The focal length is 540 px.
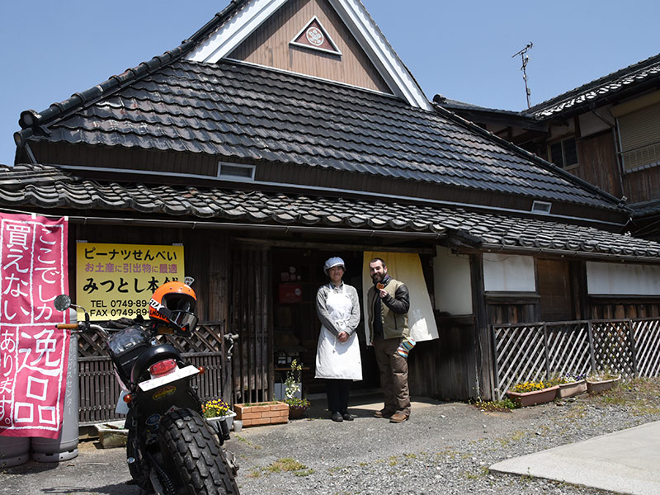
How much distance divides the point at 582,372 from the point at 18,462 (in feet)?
26.8

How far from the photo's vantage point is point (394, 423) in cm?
692

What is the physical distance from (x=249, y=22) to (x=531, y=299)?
7.75 meters

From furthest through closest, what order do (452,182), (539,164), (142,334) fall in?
(539,164) > (452,182) > (142,334)

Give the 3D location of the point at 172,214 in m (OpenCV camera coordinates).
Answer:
(-1.89, -0.39, 6.46)

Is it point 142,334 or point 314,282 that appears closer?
point 142,334

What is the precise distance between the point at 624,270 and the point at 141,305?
29.9 feet

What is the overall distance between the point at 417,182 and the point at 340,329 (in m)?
4.01

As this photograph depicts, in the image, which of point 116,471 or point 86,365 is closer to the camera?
point 116,471

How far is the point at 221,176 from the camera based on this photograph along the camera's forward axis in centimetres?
845

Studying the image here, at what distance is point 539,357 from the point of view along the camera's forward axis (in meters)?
8.53

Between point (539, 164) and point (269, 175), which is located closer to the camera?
point (269, 175)

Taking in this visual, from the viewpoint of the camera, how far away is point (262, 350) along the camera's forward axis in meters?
7.57

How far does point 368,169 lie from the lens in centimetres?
960

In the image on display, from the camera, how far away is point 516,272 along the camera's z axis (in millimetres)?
8695

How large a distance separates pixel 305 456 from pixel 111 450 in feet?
6.89

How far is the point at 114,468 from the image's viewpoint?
5016 mm

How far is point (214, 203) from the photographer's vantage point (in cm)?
703

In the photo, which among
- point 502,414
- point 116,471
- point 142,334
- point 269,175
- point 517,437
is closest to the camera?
point 142,334

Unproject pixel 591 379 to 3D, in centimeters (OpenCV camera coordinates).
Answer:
(430, 217, 884)

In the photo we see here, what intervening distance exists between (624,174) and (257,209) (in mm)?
11892

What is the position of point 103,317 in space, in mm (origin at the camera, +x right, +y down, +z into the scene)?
(-2698, 831, 6398)

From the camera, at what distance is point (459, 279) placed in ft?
27.9
